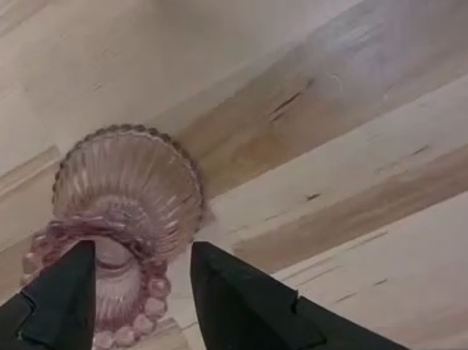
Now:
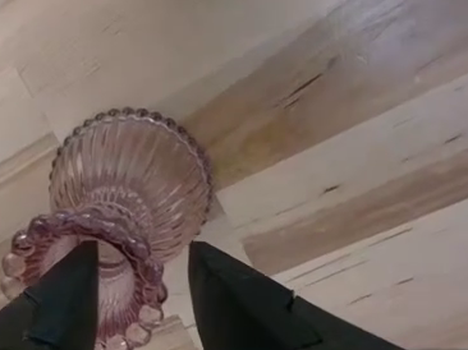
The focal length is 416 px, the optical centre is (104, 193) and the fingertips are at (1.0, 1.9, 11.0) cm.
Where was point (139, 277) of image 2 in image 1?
[145, 273]
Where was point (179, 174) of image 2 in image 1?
[175, 185]
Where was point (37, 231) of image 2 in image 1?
[53, 232]
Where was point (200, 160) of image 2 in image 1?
[193, 172]
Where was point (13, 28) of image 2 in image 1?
[19, 50]
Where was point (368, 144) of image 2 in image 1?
[345, 156]
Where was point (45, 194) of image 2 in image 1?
[48, 205]
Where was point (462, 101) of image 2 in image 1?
[427, 117]
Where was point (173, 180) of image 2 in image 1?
[169, 190]
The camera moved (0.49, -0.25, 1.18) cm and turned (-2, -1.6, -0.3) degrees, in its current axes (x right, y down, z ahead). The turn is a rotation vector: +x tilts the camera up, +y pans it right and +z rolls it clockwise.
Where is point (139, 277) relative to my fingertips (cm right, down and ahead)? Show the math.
In image 1: (145, 273)
Lens distortion: small
Without the rotation = (145, 273) rotated by (2, 1.6, 0.3) degrees = (156, 259)
Parallax in y = 259 - 277 = -18 px
Pixels from centre = 259 - 193 = 66 px
Depth = (focal length * move down - pixels from centre * move ahead) / parallax = (416 * (-0.25) - 66 * 1.18) / (-18) = (-104 - 77.88) / (-18) = -181.88 / (-18) = 10.1 cm
Right of the camera = (x - centre x) * depth / focal length = (139 - 104) * 10.1 / 416 = 0.8 cm
Down from the camera = (y - centre y) * depth / focal length = (277 - 193) * 10.1 / 416 = 2.0 cm
Offset = (right, down, depth) - fingertips = (0.8, 2.0, 10.1) - (1.0, 1.9, 11.0) = (-0.2, 0.1, -0.9) cm
Between the fingers? yes
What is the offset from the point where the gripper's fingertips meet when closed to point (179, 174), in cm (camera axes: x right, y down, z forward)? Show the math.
In image 1: (175, 185)
Lens distortion: small
Without the rotation = (175, 185) rotated by (2, 1.6, 0.3) degrees = (187, 171)
Parallax in x = 187 - 179 = 8 px, too small to triangulate
Estimated depth ≈ 15.4 cm
Right of the camera = (x - centre x) * depth / focal length = (179 - 104) * 15.4 / 416 = 2.8 cm
Down from the camera = (y - centre y) * depth / focal length = (174 - 193) * 15.4 / 416 = -0.7 cm
Offset = (right, down, depth) - fingertips = (2.8, -0.7, 15.4) - (1.0, 1.9, 11.0) = (1.8, -2.6, 4.4) cm
Between the fingers? no
